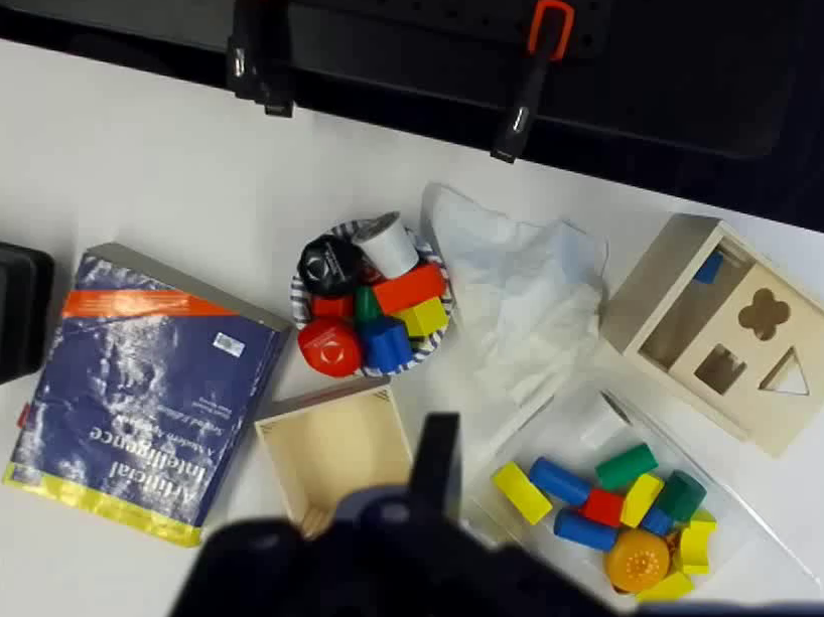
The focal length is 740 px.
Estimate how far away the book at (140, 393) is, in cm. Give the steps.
Real size ≈ 18.0 cm
Opposite edges: (48, 358), (247, 433)
Apparent size = √((247 − 48)² + (433 − 358)²) = 213 px
Depth = focal length × real size ÷ apparent size = 740 × 18.0 ÷ 213 = 62.5 cm
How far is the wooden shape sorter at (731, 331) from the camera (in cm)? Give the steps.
Real size ≈ 13.1 cm
Opposite edges: (687, 391), (777, 271)
Apparent size = √((777 − 687)² + (391 − 271)²) = 150 px
Depth = focal length × real size ÷ apparent size = 740 × 13.1 ÷ 150 = 64.6 cm
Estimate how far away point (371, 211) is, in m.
0.719
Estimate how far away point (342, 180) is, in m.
0.710
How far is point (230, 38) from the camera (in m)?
0.548
